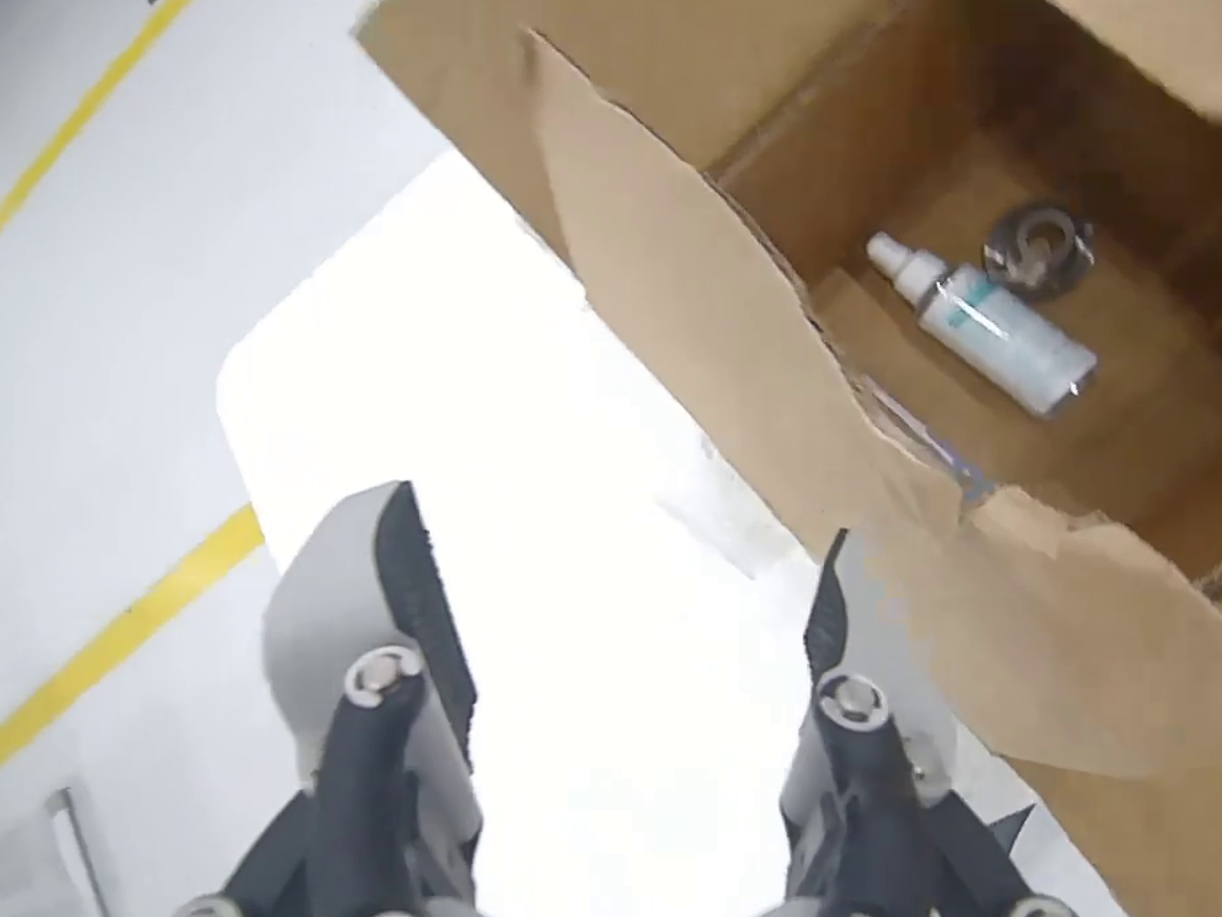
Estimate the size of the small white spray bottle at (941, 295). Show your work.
Physical span ≈ 14.0 cm
Edge pixels: (868, 242), (1076, 393)
Span in the image = √((1076 − 868)² + (393 − 242)²) = 257 px
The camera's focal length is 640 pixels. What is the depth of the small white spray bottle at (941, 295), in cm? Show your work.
Distance = focal length × physical span ÷ span in the image = 640 × 14.0 ÷ 257 = 34.9 cm
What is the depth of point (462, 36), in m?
0.216
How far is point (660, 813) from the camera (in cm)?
40.7
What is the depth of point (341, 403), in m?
0.511
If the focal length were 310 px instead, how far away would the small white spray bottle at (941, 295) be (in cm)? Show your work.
Distance = focal length × physical span ÷ span in the image = 310 × 14.0 ÷ 257 = 16.9 cm
